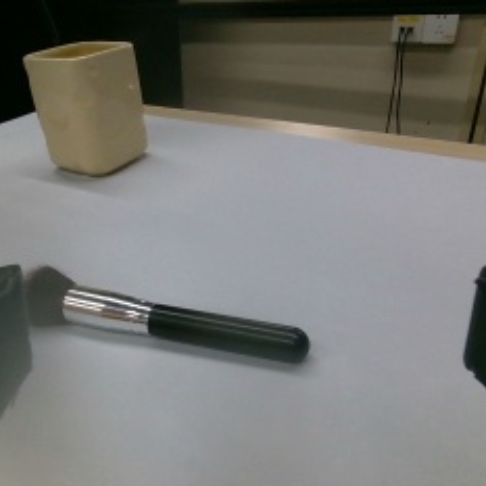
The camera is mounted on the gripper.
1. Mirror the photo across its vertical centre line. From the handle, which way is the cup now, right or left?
right
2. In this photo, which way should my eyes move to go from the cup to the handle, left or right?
right
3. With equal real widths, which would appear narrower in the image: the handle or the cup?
the cup
